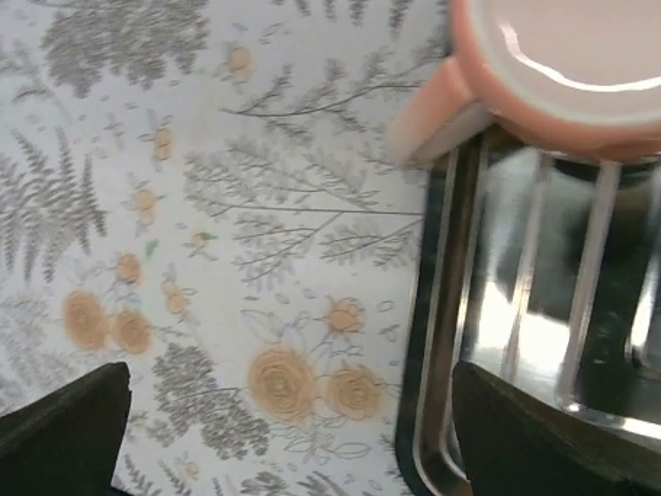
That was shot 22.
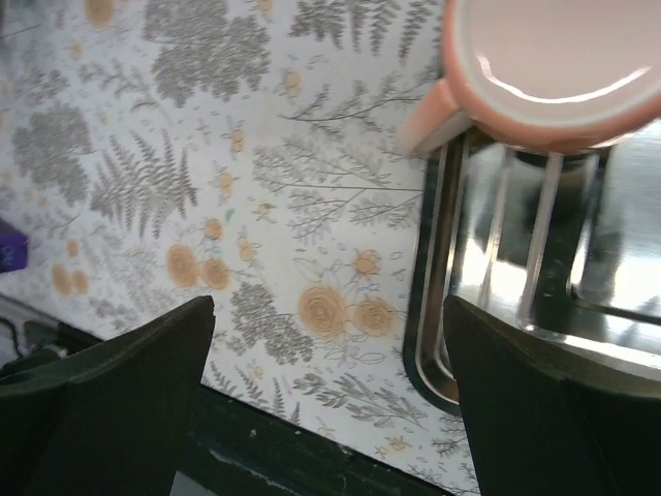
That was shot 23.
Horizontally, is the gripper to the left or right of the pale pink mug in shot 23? left
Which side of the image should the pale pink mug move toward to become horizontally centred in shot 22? left
